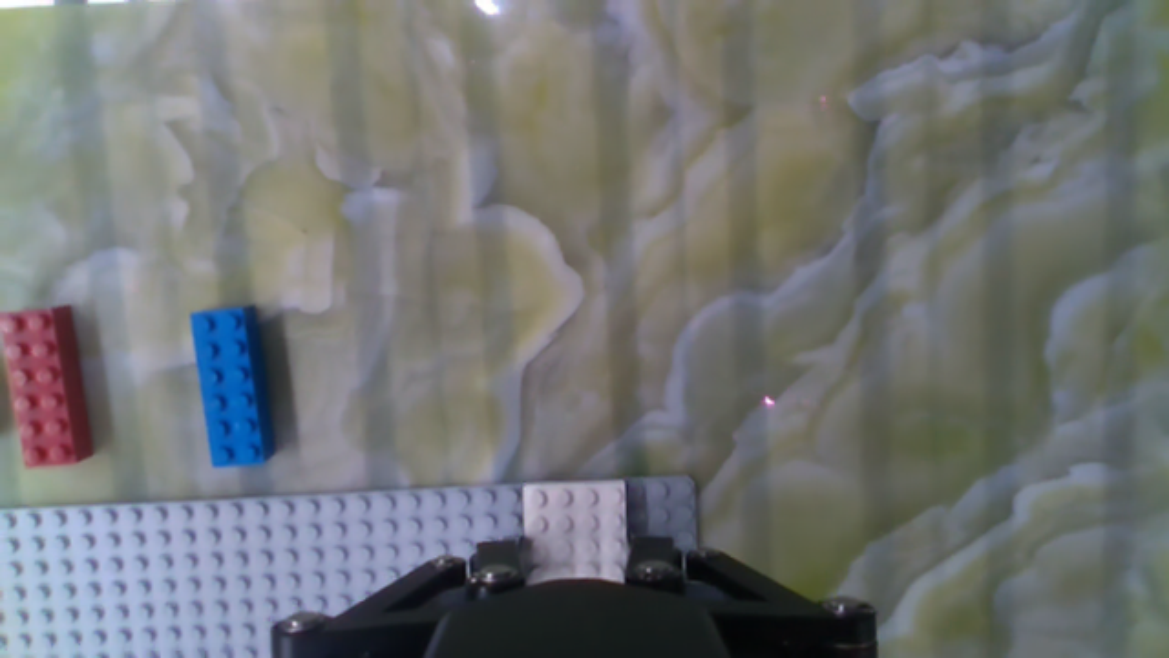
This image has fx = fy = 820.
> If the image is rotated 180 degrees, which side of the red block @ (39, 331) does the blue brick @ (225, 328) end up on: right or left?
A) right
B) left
B) left
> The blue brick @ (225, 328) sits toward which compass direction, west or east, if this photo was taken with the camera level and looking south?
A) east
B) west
A) east
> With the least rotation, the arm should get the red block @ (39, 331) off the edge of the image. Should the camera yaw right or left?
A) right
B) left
A) right
